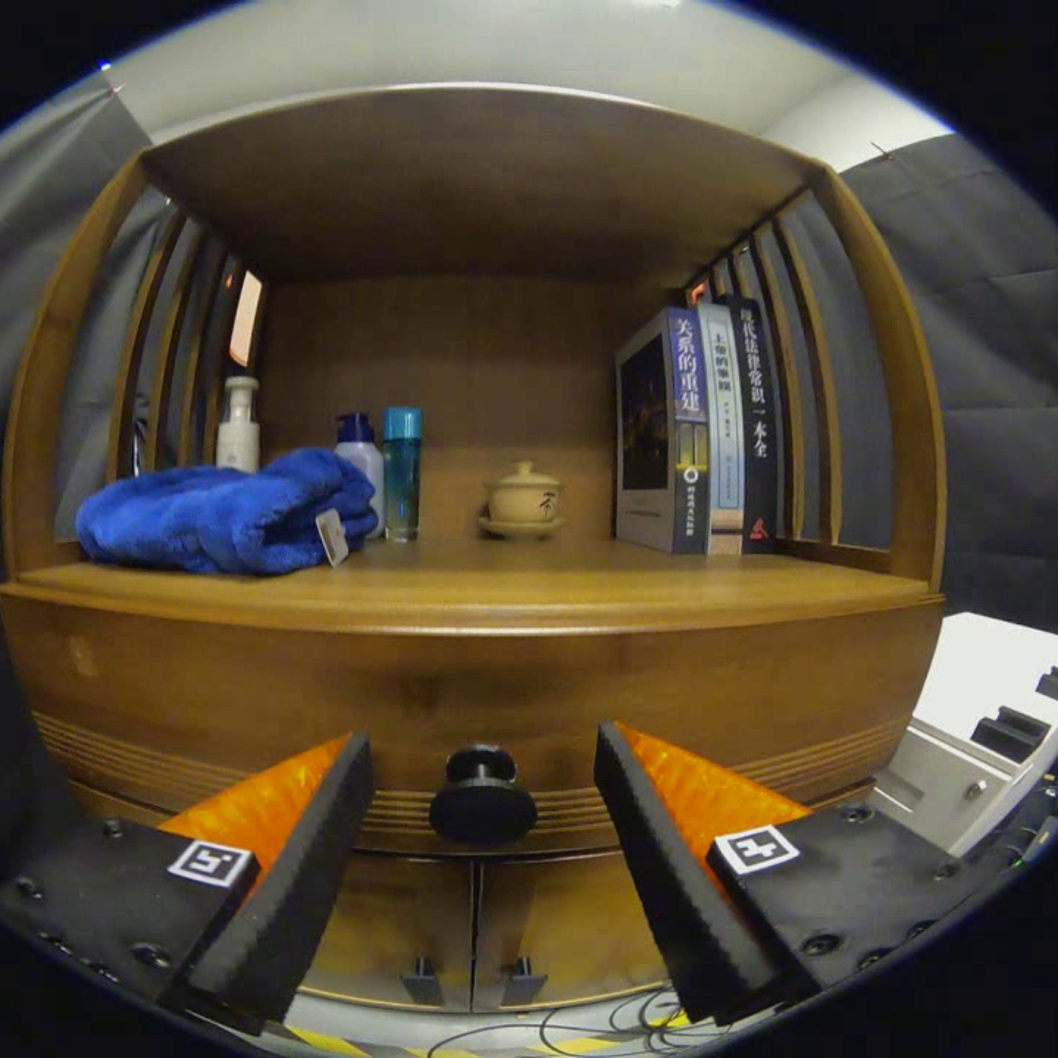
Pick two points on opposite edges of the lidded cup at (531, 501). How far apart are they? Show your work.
Physical size ≈ 7.7 cm
Opposite edges: (484, 501), (559, 501)
Size in pixels = 559 − 484 = 75 px
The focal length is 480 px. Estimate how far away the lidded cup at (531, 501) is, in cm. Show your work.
Distance = focal length × physical size / size in pixels = 480 × 7.7 / 75 = 49.3 cm
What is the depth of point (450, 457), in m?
0.568
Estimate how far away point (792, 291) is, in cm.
31.1
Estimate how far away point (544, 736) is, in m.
0.195
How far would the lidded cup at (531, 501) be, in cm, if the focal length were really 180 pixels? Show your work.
Distance = focal length × physical size / size in pixels = 180 × 7.7 / 75 = 18.5 cm
